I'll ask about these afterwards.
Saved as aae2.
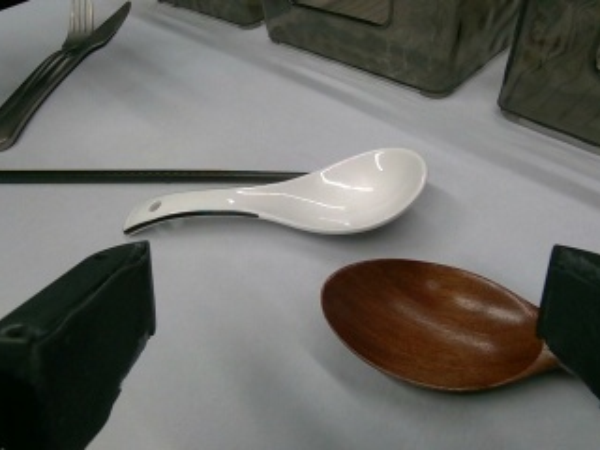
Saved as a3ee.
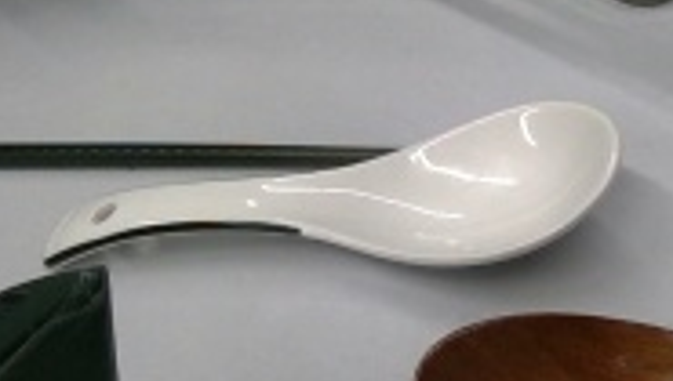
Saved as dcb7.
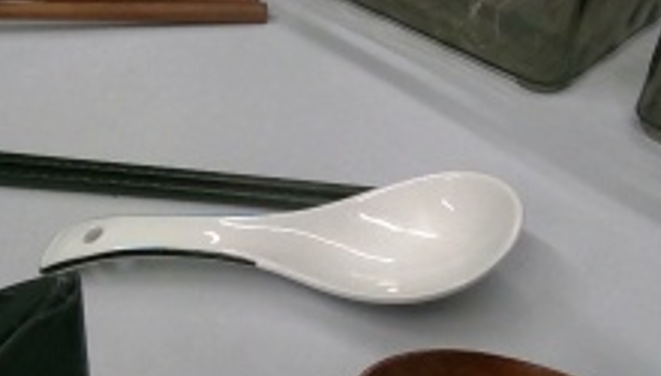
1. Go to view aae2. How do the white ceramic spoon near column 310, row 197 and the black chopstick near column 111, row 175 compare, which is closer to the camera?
The white ceramic spoon.
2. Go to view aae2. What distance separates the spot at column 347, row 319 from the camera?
124 mm.
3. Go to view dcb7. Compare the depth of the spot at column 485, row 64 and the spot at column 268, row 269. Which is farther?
The spot at column 485, row 64.
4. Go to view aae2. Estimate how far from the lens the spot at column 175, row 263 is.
171 mm.
